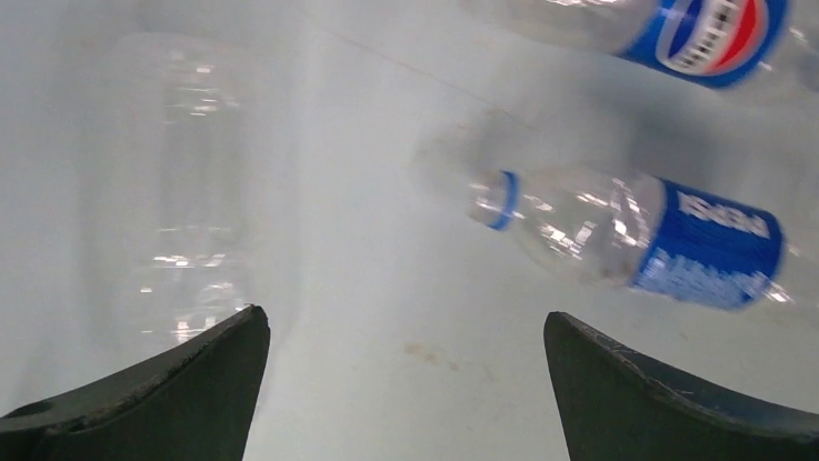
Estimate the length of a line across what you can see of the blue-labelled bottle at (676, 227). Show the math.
Real size ≈ 5.8 cm
Endpoints: (662, 293), (685, 187)
Size in pixels = sqrt((685 - 662)^2 + (293 - 187)^2) = 108 px
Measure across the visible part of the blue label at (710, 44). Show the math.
Real size ≈ 7.4 cm
Endpoints: (632, 44), (772, 44)
Size in pixels = 772 - 632 = 140 px
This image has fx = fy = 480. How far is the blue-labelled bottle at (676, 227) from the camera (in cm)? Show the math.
Depth = focal length * real size / size in pixels = 480 * 5.8 / 108 = 25.8 cm
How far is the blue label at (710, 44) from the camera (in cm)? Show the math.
Depth = focal length * real size / size in pixels = 480 * 7.4 / 140 = 25.4 cm
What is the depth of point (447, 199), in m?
0.27
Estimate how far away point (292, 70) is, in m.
0.25
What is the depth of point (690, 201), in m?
0.24
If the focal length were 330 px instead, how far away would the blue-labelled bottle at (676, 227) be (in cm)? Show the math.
Depth = focal length * real size / size in pixels = 330 * 5.8 / 108 = 17.7 cm
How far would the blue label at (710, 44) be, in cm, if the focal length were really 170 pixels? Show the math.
Depth = focal length * real size / size in pixels = 170 * 7.4 / 140 = 9.0 cm
